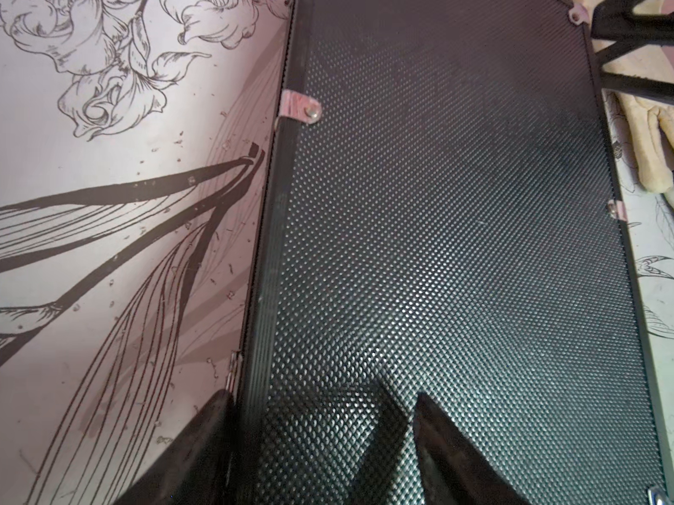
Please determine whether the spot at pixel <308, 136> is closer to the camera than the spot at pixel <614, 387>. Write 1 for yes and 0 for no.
1
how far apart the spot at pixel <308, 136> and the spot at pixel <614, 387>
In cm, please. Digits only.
16.9
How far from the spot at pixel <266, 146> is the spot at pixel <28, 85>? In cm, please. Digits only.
11.3
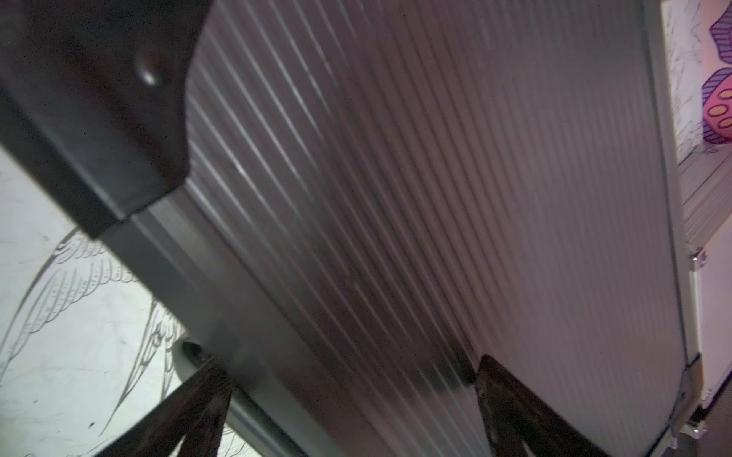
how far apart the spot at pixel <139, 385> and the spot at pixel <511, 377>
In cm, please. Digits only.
17.5
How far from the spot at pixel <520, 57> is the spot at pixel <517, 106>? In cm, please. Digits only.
1.4
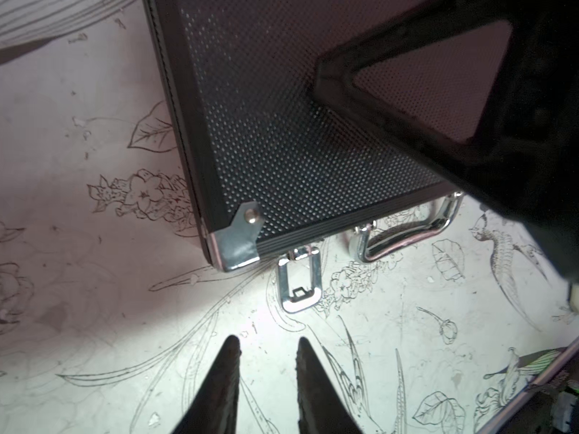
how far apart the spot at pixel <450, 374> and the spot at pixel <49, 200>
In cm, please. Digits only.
32.0
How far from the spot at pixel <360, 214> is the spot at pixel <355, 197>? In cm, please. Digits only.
0.8
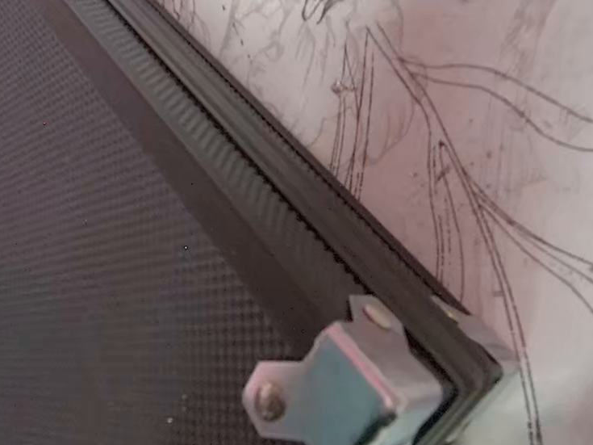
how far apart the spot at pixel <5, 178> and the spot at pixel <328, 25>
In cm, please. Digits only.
10.4
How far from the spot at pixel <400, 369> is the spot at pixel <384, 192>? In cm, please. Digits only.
7.4
